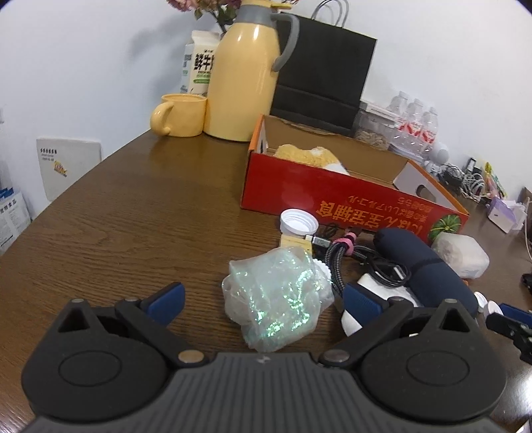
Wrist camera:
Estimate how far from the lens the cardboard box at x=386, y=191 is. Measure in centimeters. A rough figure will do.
~26cm
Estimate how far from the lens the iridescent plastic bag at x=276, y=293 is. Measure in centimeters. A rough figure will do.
~14cm
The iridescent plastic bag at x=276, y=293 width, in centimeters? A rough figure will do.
~7cm
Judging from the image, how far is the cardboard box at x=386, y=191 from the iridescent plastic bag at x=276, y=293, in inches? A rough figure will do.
~8in
